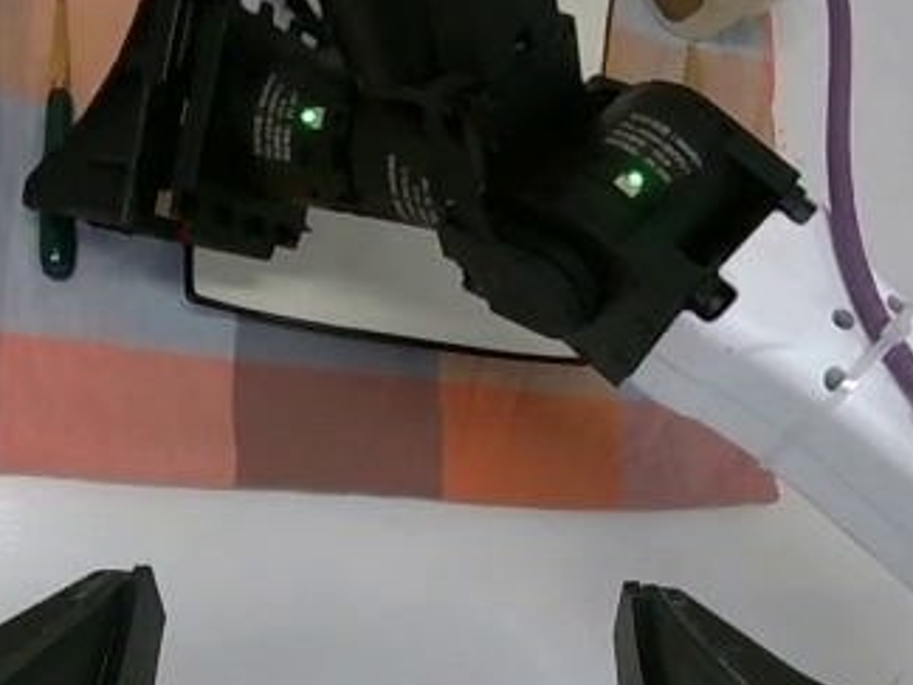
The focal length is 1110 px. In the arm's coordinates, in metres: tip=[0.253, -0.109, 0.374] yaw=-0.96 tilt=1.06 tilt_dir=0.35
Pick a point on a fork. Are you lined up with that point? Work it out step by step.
Fork: at (54, 46)
Spot straight below the gripper: (59, 600)
Offset right in the image ≈ -0.016 m
Offset up in the image ≈ 0.241 m
Image right, in the arm's axes = (cos(yaw), sin(yaw)) = (cos(-0.96), sin(-0.96)) = (0.574, -0.819)
Image up, in the arm's axes = (-sin(yaw), cos(yaw)) = (0.819, 0.574)
Move = offset right × image right + offset up × image up = -0.016 × (0.574, -0.819) + 0.241 × (0.819, 0.574) = (0.188, 0.151) m
New position = tip + move = (0.253, -0.109) + (0.188, 0.151) = (0.441, 0.042) m
Length of the move = √(0.188² + 0.151²) = 0.241 m
Lined up (within 0.02 m)? 0.241 ≥ 0.02, so no
